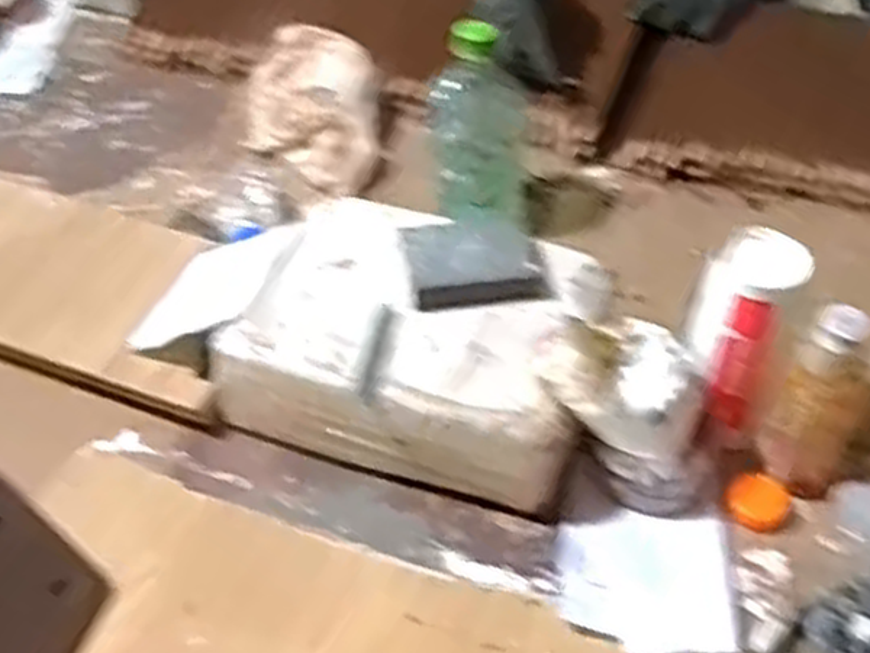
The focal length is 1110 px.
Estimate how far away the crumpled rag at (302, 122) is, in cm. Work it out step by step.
Edges: (316, 26), (316, 197)
True size ≈ 17.4 cm
Size in pixels = 197 − 26 = 171 px
Depth = focal length × true size ÷ size in pixels = 1110 × 17.4 ÷ 171 = 112.9 cm
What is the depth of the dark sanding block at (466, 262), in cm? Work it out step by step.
Edges: (408, 268), (539, 254)
True size ≈ 10.1 cm
Size in pixels = √((539 − 408)² + (268 − 254)²) = 132 px
Depth = focal length × true size ÷ size in pixels = 1110 × 10.1 ÷ 132 = 84.9 cm
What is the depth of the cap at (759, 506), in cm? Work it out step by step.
Edges: (724, 501), (794, 501)
True size ≈ 5.2 cm
Size in pixels = 794 − 724 = 70 px
Depth = focal length × true size ÷ size in pixels = 1110 × 5.2 ÷ 70 = 82.5 cm
